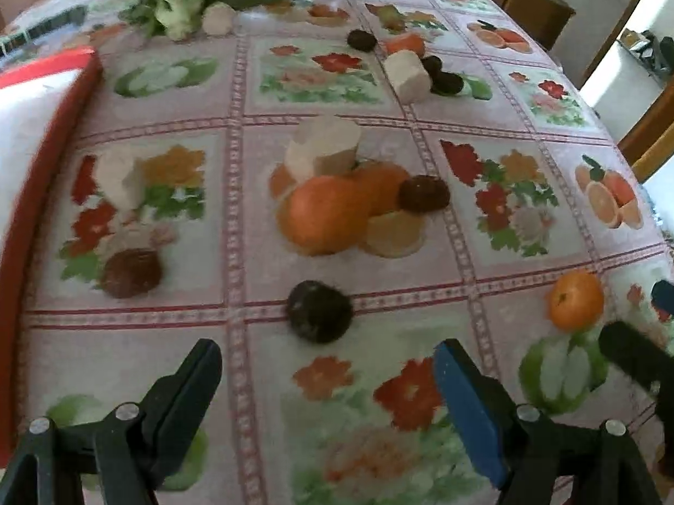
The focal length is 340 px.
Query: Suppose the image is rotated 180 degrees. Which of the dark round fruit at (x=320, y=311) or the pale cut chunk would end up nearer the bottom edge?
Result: The pale cut chunk
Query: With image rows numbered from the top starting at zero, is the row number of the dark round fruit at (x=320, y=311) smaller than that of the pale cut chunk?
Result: No
